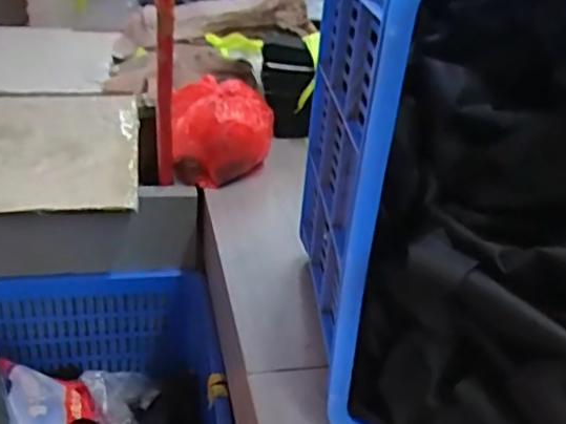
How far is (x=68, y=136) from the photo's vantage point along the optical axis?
1040mm

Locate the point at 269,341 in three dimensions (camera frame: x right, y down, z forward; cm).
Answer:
(-1.5, 13.7, 66.4)

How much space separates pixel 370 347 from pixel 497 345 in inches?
4.50

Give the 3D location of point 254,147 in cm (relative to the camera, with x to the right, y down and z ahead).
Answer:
(-4.4, -9.9, 95.8)

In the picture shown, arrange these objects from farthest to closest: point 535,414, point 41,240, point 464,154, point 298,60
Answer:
1. point 298,60
2. point 41,240
3. point 464,154
4. point 535,414

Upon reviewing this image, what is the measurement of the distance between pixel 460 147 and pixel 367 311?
0.15m

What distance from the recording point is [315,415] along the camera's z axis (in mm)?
583

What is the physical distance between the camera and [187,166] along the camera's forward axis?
94.2 centimetres

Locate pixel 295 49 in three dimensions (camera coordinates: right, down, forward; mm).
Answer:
(21, -280, 1084)

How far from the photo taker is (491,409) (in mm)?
450

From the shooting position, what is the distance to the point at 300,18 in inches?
59.54

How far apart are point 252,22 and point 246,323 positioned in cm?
98.6

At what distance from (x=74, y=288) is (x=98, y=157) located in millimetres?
208

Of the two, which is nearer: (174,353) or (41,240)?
(41,240)

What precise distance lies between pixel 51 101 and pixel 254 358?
2.434ft

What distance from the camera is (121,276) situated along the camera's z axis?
3.136 ft

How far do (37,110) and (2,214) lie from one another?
33.3 centimetres

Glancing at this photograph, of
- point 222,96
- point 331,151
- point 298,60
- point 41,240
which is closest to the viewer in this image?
point 331,151

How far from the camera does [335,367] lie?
52.7 cm

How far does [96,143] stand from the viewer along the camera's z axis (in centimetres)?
101.9

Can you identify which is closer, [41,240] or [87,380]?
[41,240]

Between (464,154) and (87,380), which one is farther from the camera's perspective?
(87,380)

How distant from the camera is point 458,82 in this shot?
0.49 m
